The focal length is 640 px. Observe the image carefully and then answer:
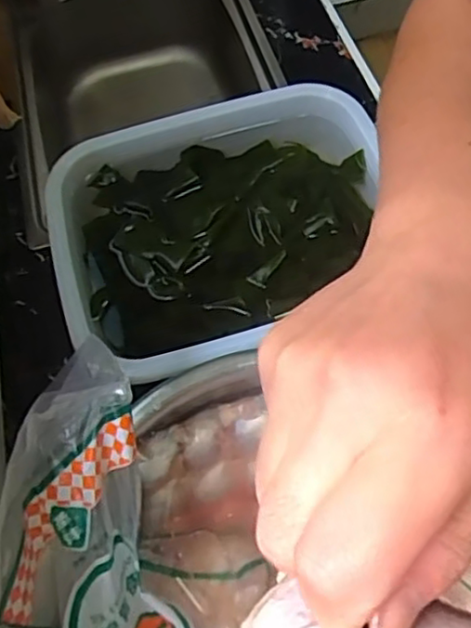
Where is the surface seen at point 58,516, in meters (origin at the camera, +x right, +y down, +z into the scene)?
(-0.103, 0.114, 0.391)

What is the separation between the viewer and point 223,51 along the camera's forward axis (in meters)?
1.024

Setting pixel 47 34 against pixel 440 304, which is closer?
pixel 440 304

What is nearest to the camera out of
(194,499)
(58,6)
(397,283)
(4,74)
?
(397,283)

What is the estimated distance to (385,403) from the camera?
0.559ft

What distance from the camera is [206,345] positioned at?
525 mm

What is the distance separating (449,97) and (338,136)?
371 millimetres

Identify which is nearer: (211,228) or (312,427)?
(312,427)

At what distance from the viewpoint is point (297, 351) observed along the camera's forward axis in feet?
0.638

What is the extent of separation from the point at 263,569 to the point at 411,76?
13.61 inches

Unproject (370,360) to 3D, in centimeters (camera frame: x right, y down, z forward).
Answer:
(3.6, 1.2, 17.8)

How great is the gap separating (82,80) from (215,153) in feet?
1.533

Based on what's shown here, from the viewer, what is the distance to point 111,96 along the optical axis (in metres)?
1.028

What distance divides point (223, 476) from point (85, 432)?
5.49 inches

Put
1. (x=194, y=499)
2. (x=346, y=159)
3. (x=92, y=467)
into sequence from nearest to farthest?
1. (x=92, y=467)
2. (x=194, y=499)
3. (x=346, y=159)

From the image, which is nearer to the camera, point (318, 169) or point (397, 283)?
point (397, 283)

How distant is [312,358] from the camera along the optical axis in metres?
0.189

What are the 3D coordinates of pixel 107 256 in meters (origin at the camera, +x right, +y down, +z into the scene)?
(-0.116, -0.053, 0.577)

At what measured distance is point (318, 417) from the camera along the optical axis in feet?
0.599

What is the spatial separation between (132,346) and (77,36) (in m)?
0.611

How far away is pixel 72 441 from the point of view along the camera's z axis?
398 millimetres

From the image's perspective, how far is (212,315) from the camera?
559 millimetres

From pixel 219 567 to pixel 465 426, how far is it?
351mm
